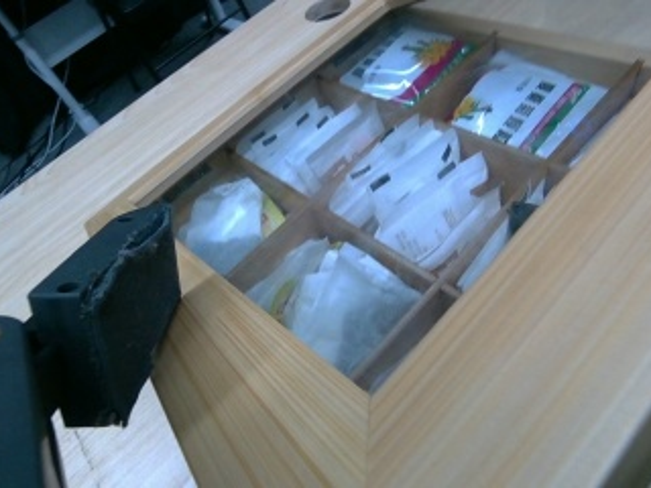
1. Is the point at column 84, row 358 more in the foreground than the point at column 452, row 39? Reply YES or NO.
YES
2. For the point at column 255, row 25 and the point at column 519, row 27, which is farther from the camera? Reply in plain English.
Between the point at column 255, row 25 and the point at column 519, row 27, the one lying at greater depth is the point at column 255, row 25.
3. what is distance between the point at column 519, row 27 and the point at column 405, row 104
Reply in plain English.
The actual distance between the point at column 519, row 27 and the point at column 405, row 104 is close to 70mm.
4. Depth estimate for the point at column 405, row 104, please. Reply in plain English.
The point at column 405, row 104 appears at a camera distance of 238mm.
